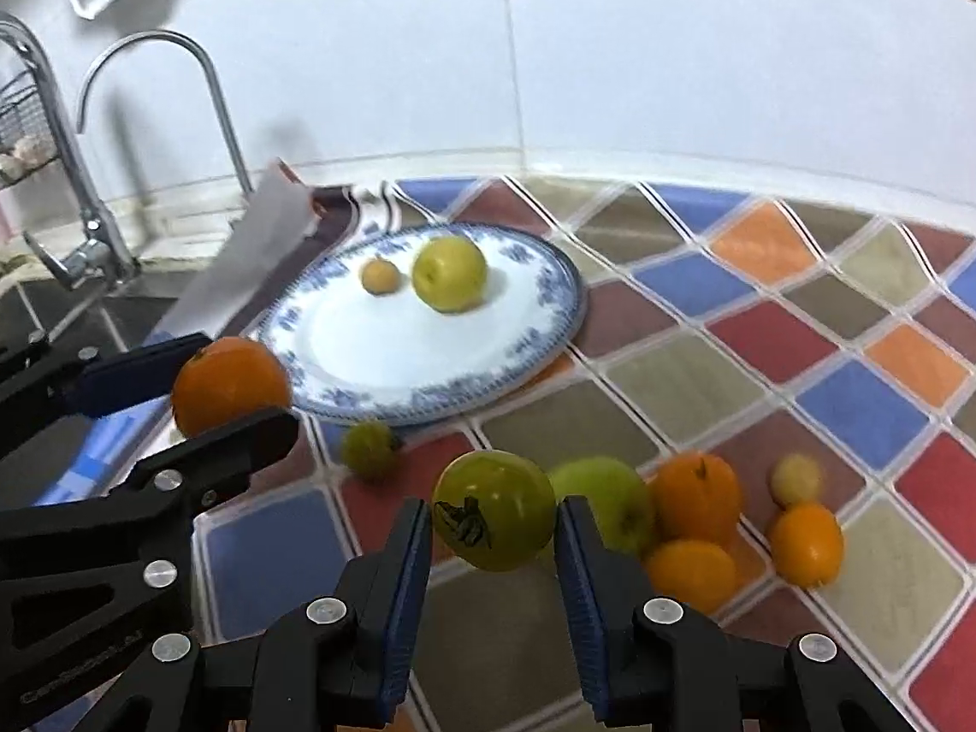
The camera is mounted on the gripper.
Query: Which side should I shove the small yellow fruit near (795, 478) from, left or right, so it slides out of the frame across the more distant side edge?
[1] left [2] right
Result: [2]
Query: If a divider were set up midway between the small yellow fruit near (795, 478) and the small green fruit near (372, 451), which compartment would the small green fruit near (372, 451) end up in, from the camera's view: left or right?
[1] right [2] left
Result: [2]
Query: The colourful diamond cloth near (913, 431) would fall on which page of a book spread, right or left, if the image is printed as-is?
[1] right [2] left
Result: [1]
